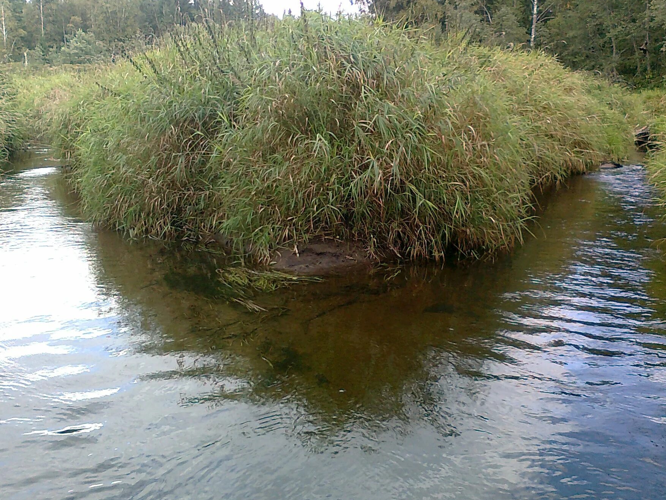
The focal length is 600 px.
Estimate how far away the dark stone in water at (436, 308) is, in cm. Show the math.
Endpoints: (424, 308), (453, 309)
Real span: about 24.9 cm
Span in the image = sqrt((453 - 424)^2 + (309 - 308)^2) = 29 px
Depth = focal length * real span / span in the image = 600 * 24.9 / 29 = 515.2 cm
